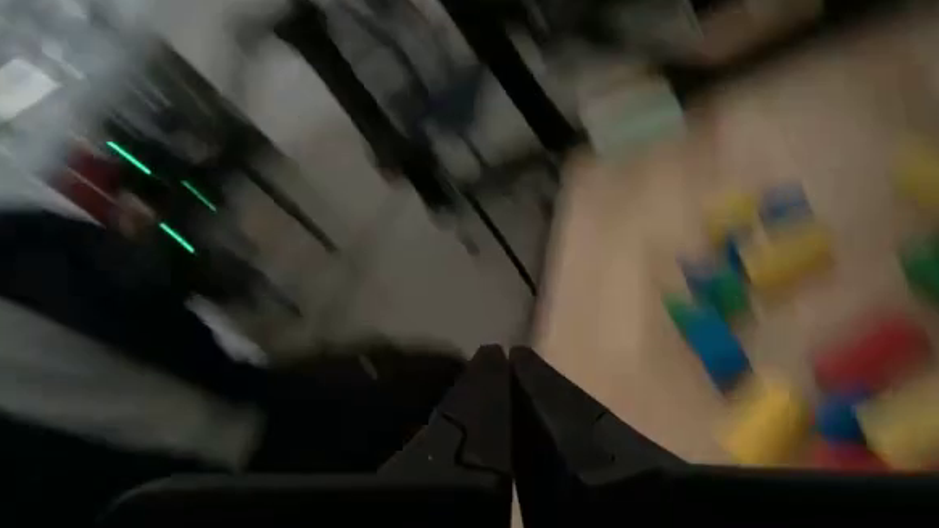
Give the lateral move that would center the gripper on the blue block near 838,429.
Right 0.227 m.
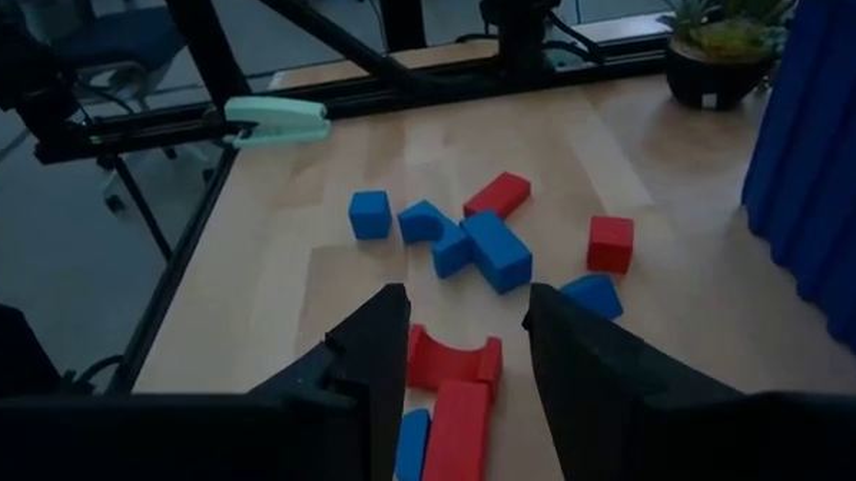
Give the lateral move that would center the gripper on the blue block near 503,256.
Right 0.051 m.
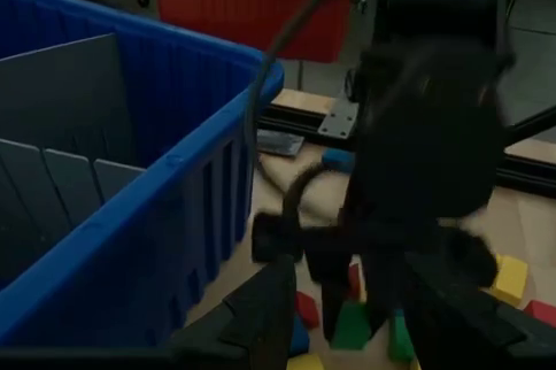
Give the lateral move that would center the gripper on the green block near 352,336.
Right 0.020 m.
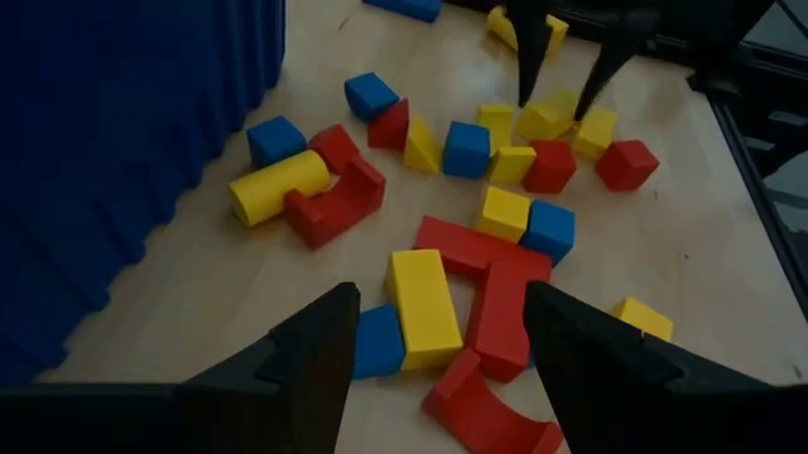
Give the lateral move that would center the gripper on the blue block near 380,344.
Left 0.024 m.
